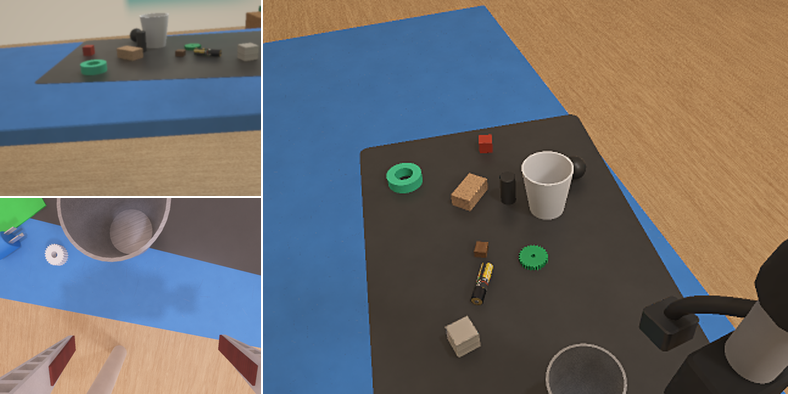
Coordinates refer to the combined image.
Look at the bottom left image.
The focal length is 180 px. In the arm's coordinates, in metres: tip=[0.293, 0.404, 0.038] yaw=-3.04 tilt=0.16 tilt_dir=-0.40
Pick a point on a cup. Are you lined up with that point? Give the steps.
Cup: pixel (112, 225)
Spot straight below the gripper: (151, 312)
Gap right in the picture ≈ -0.050 m
Gap up in the picture ≈ 0.113 m
Picture right, in the arm's axes = (cos(yaw), sin(yaw)) = (cos(-3.04), sin(-3.04)) = (-0.995, -0.101)
Picture up, in the arm's axes = (-sin(yaw), cos(yaw)) = (0.101, -0.995)
Move = gap right × picture right + gap up × picture up = -0.050 × (-0.995, -0.101) + 0.113 × (0.101, -0.995) = (0.061, -0.107) m
New position = tip + move = (0.293, 0.404) + (0.061, -0.107) = (0.354, 0.297) m
Distance to move = √(0.061² + (-0.107)²) = 0.123 m
Lined up (within 0.02 m)? 0.123 ≥ 0.02, so no
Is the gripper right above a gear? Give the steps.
Gear: pixel (53, 253)
Spot straight below the gripper: (151, 312)
Gap right in the picture ≈ -0.134 m
Gap up in the picture ≈ 0.079 m
Picture right, in the arm's axes = (cos(yaw), sin(yaw)) = (cos(-3.04), sin(-3.04)) = (-0.995, -0.101)
Picture up, in the arm's axes = (-sin(yaw), cos(yaw)) = (0.101, -0.995)
Move = gap right × picture right + gap up × picture up = -0.134 × (-0.995, -0.101) + 0.079 × (0.101, -0.995) = (0.141, -0.065) m
New position = tip + move = (0.293, 0.404) + (0.141, -0.065) = (0.434, 0.339) m
Distance to move = √(0.141² + (-0.065)²) = 0.155 m
Lined up (within 0.02 m)? 0.155 ≥ 0.02, so no
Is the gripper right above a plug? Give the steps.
Plug: pixel (9, 243)
Spot straight below the gripper: (151, 312)
Gap right in the picture ≈ -0.187 m
Gap up in the picture ≈ 0.092 m
Picture right, in the arm's axes = (cos(yaw), sin(yaw)) = (cos(-3.04), sin(-3.04)) = (-0.995, -0.101)
Picture up, in the arm's axes = (-sin(yaw), cos(yaw)) = (0.101, -0.995)
Move = gap right × picture right + gap up × picture up = -0.187 × (-0.995, -0.101) + 0.092 × (0.101, -0.995) = (0.195, -0.073) m
New position = tip + move = (0.293, 0.404) + (0.195, -0.073) = (0.488, 0.331) m
Distance to move = √(0.195² + (-0.073)²) = 0.208 m
Lined up (within 0.02 m)? 0.208 ≥ 0.02, so no
